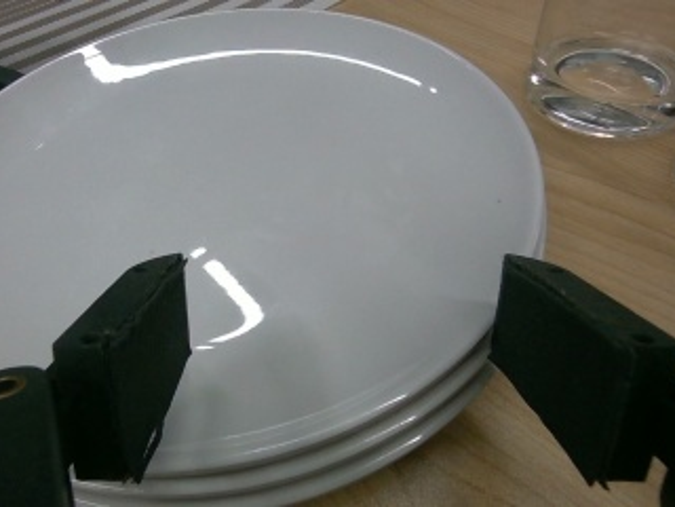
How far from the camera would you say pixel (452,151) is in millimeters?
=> 170
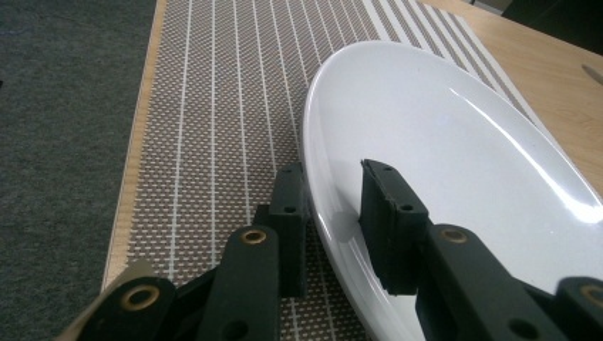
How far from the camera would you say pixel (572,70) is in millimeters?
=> 400
